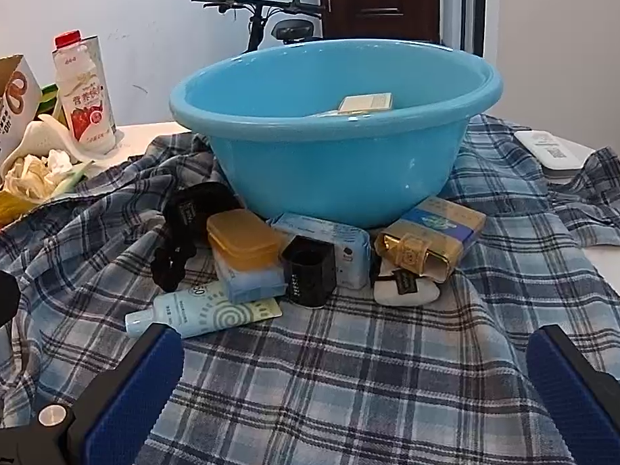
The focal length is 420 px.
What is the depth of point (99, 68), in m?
0.537
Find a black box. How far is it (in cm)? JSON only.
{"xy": [310, 272], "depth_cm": 26.9}
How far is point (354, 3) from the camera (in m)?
3.695
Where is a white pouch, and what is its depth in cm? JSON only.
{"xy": [406, 290], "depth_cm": 27.3}
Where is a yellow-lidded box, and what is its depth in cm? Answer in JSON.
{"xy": [244, 234], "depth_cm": 29.2}
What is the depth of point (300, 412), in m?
0.219
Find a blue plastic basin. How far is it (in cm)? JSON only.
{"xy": [335, 157], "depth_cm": 27.7}
